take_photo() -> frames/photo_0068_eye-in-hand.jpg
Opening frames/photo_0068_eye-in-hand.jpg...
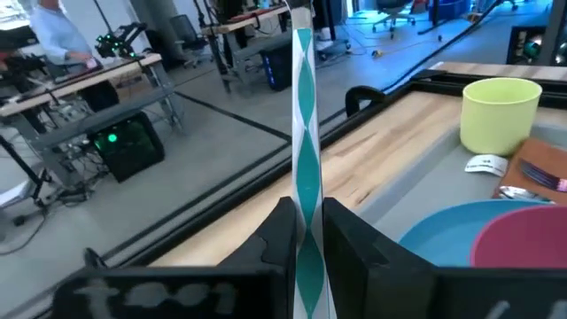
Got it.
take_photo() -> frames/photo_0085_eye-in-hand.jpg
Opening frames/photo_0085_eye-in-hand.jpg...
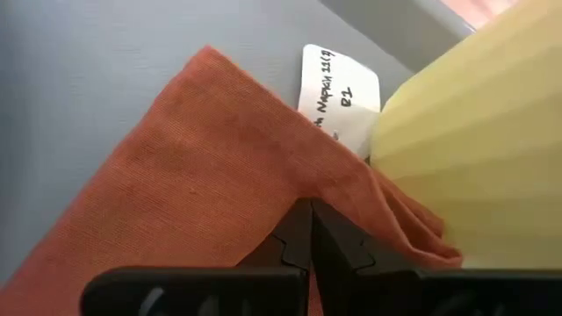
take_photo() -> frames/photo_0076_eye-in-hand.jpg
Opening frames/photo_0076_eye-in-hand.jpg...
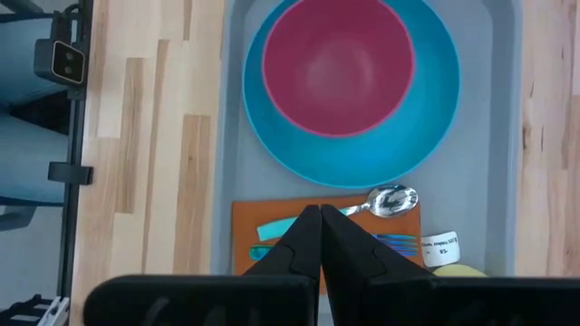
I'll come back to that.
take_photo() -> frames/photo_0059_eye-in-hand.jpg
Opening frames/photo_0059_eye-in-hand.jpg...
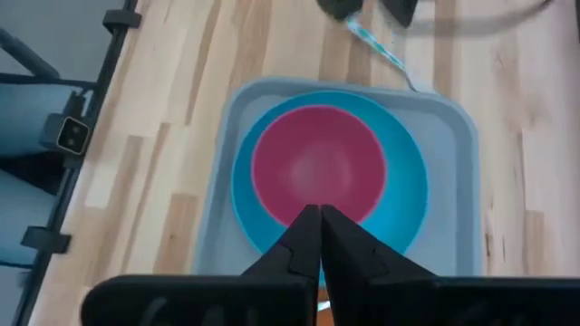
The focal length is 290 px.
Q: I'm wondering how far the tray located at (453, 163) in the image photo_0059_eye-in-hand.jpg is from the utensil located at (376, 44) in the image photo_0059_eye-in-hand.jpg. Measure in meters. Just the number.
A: 0.22
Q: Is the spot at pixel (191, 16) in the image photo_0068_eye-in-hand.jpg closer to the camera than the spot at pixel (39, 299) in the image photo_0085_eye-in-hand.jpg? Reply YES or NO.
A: NO
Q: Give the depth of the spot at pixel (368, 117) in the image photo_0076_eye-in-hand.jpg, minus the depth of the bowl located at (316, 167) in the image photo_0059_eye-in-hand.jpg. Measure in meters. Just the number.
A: -0.07
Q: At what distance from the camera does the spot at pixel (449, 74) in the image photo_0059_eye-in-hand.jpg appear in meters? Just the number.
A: 0.45
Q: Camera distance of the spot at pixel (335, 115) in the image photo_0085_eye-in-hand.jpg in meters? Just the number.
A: 0.12
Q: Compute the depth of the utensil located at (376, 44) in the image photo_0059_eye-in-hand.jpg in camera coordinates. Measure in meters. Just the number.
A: 0.46
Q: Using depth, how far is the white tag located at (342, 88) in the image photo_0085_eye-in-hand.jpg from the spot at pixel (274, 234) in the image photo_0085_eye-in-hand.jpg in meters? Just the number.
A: 0.07
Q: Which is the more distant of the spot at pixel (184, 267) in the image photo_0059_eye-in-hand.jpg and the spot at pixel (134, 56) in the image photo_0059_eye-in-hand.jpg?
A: spot at pixel (134, 56) in the image photo_0059_eye-in-hand.jpg
